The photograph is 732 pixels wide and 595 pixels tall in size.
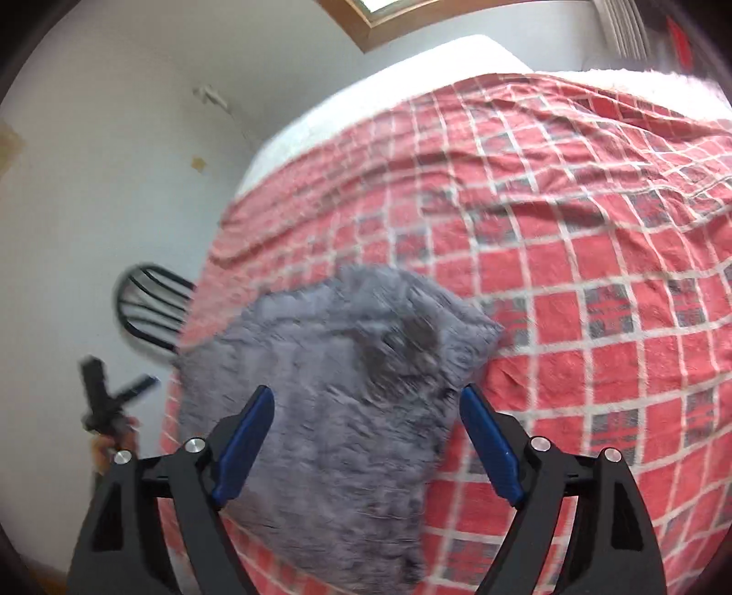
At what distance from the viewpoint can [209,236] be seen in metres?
1.34

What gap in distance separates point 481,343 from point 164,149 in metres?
1.75

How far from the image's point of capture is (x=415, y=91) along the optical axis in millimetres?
465

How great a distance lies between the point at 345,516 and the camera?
0.645ft

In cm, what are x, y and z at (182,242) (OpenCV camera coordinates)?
(-94.4, -35.7, 119.4)

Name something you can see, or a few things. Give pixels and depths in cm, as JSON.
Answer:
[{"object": "bedspread", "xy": [595, 275], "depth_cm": 17.6}]

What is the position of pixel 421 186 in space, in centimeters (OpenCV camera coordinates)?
(7.1, -16.2, 33.2)

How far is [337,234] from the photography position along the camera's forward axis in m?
0.40

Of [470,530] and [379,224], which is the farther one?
[379,224]

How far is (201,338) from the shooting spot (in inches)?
22.57

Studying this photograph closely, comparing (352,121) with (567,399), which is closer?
(567,399)

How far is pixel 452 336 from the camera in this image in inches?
8.46

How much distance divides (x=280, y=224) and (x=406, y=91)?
1.367 feet

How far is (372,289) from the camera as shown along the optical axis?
293mm

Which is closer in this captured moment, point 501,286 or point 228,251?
point 501,286

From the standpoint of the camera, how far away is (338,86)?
1263 mm

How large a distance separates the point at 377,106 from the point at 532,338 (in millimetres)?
611

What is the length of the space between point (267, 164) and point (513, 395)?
0.95 m
